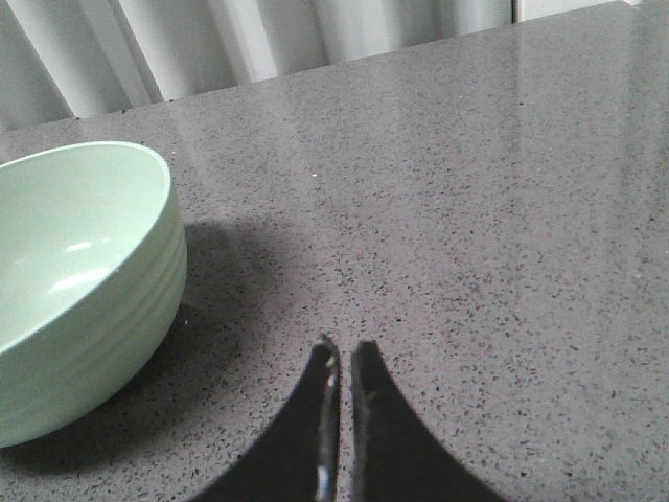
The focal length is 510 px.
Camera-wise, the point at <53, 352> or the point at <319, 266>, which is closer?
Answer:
point at <53, 352>
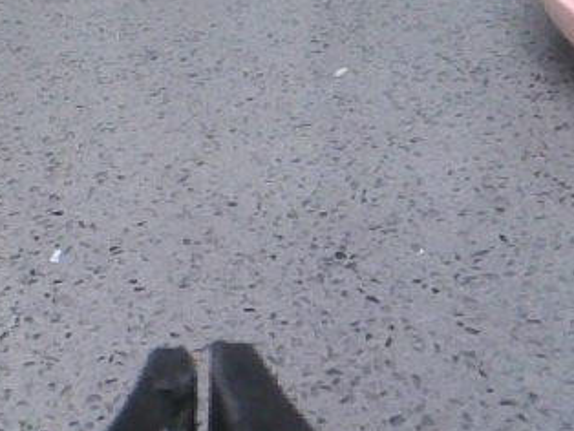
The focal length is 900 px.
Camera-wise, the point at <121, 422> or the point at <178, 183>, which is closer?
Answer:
point at <121, 422>
